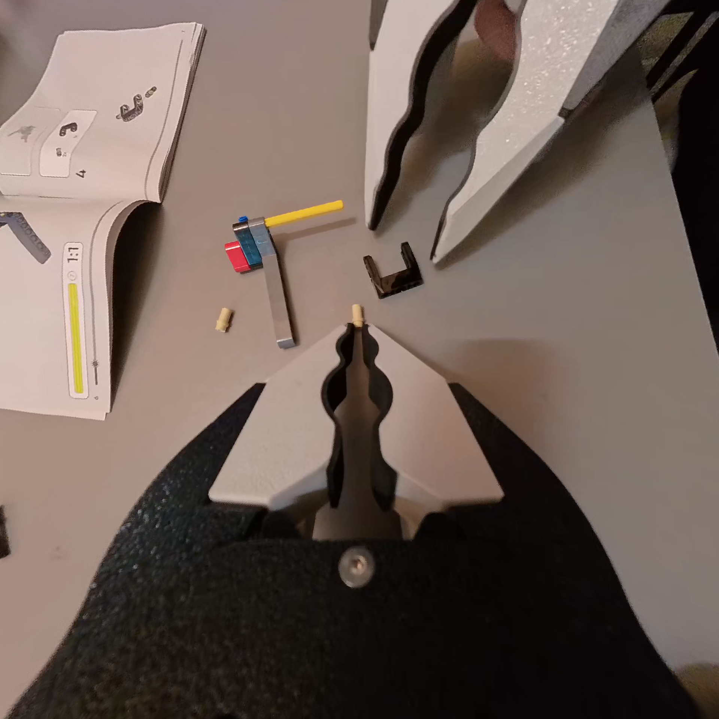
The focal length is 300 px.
The yellow axle @ 303,214: how much farther than point 205,484?
=> Roughly 3.3 in.
Need depth of the open instruction booklet @ 89,187 from the camera.
=> The open instruction booklet @ 89,187 sits about 7.1 in away.
From the camera, how far is the grey beam @ 277,291?
=> About 6.1 in.
Depth of the black U-shaped bracket @ 399,283 from the viewer?
=> I'd estimate 6.1 in.
So how far away from us is the small tan peg @ 356,313 in this picture?
=> Estimated at 6.0 in.
the depth at point 567,247?
=> Depth: 6.1 in.
From where this photo was taken, how far away is point 312,463?
=> 2.8 in.
